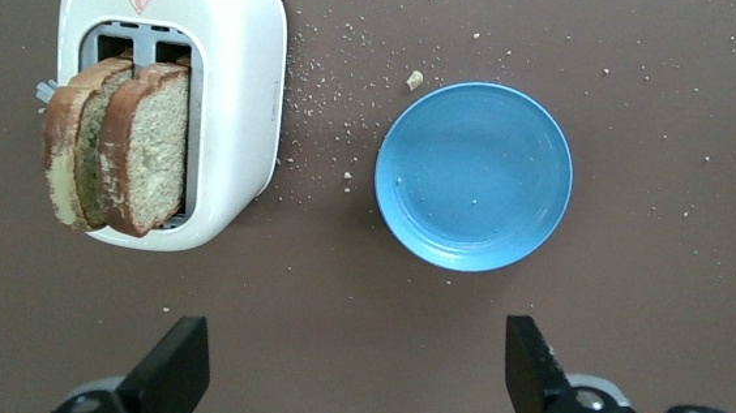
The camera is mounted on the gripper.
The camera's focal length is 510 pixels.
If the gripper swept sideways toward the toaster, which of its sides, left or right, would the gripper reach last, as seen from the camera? left
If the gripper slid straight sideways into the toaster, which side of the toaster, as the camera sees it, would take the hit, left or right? right
